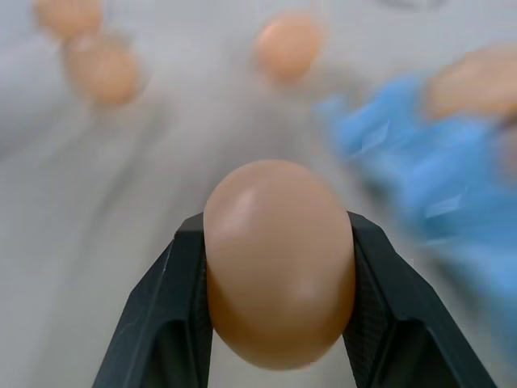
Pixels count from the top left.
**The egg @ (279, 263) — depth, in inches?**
2.6 in

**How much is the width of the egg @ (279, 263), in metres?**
0.032 m

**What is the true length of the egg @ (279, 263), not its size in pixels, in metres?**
0.048 m

